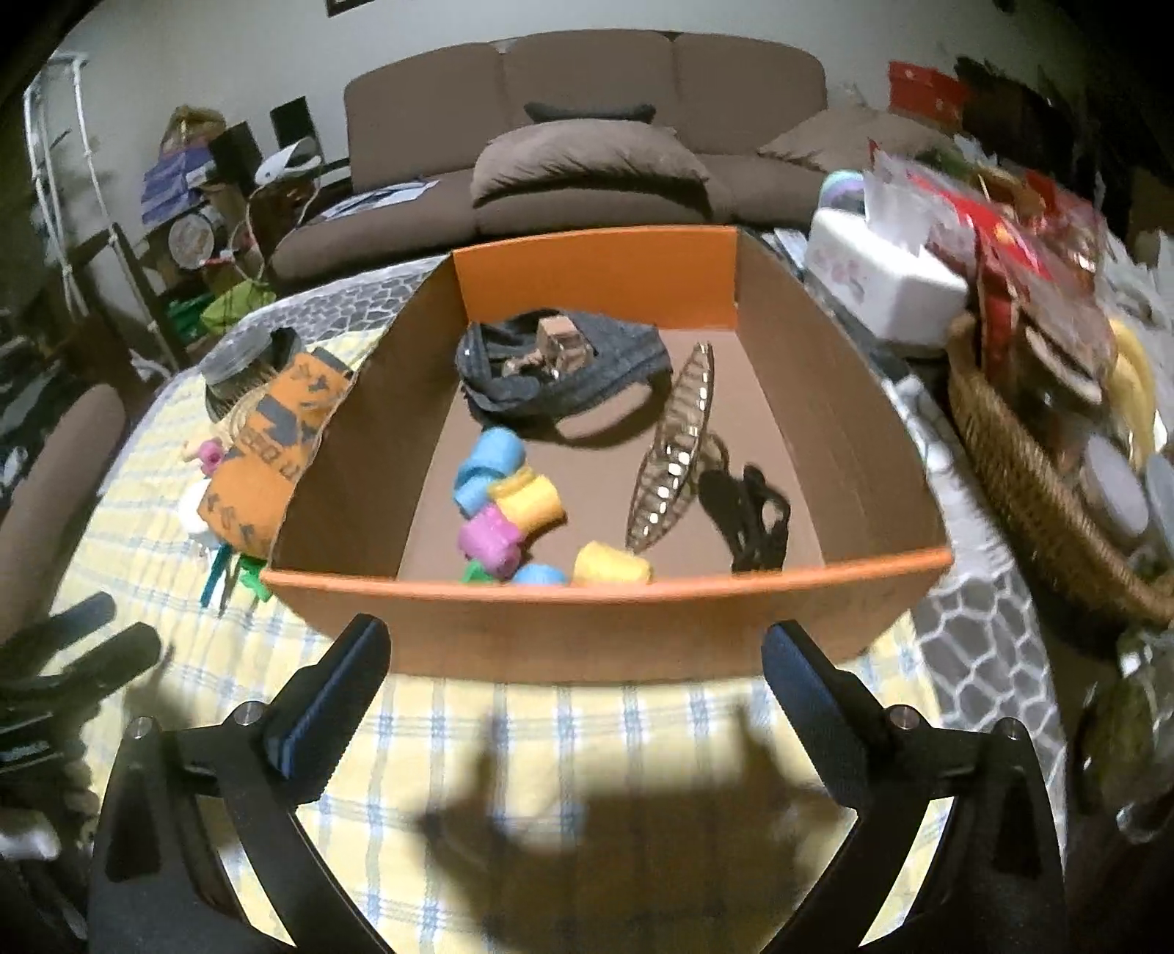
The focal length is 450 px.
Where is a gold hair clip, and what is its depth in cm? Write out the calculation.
Pixel: (672, 456)
Endpoints: (648, 549), (708, 344)
Span in pixels = √((708 − 648)² + (549 − 344)²) = 214 px
Actual span ≈ 11.6 cm
Distance from the camera = focal length × actual span ÷ span in pixels = 450 × 11.6 ÷ 214 = 24.4 cm
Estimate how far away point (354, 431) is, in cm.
21.2
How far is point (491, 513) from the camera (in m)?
0.238
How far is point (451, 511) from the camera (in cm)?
27.0
